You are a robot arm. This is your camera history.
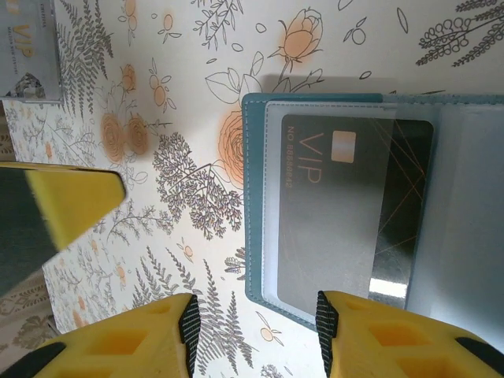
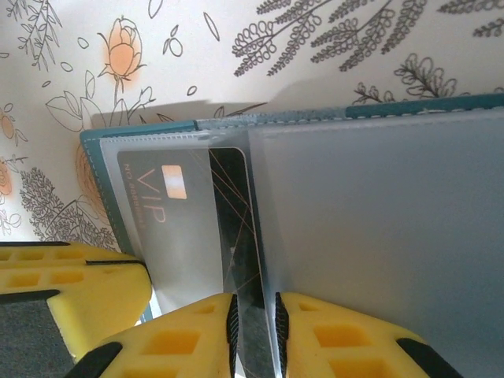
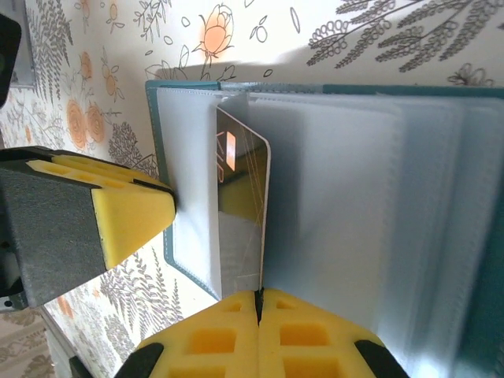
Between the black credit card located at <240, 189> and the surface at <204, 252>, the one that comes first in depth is the black credit card located at <240, 189>.
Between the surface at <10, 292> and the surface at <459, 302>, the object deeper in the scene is the surface at <10, 292>.
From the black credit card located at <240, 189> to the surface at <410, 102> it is 5.9 centimeters.
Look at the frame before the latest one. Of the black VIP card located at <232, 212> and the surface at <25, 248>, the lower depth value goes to the black VIP card located at <232, 212>.
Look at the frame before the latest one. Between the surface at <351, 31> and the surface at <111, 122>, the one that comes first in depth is the surface at <351, 31>.
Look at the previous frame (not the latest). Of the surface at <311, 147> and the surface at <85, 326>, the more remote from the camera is the surface at <85, 326>.
